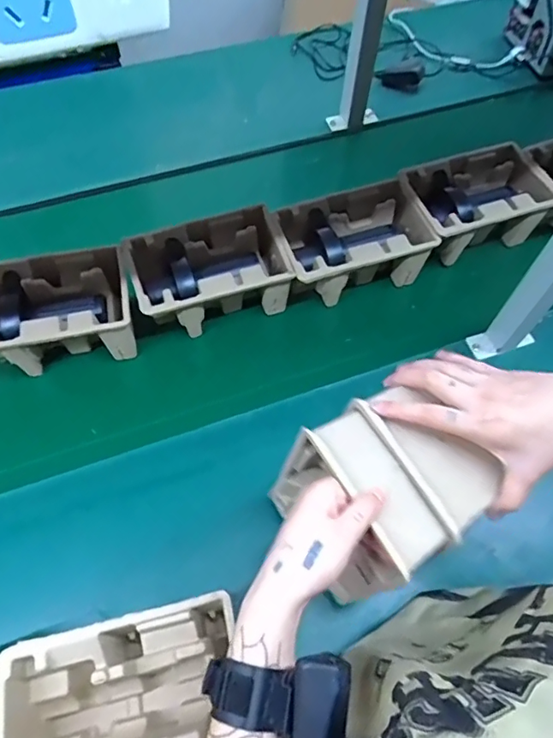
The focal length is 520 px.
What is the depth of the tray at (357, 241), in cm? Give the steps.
Edge pixels: (293, 284), (440, 243)
Real size ≈ 23.7 cm
Size in the image = √((440 − 293)² + (284 − 243)²) = 153 px
Depth = focal length × real size / size in the image = 520 × 23.7 / 153 = 80.5 cm
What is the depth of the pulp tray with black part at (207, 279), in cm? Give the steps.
Edge pixels: (135, 296), (285, 252)
Real size ≈ 23.5 cm
Size in the image = √((285 − 135)² + (296 − 252)²) = 156 px
Depth = focal length × real size / size in the image = 520 × 23.5 / 156 = 78.3 cm
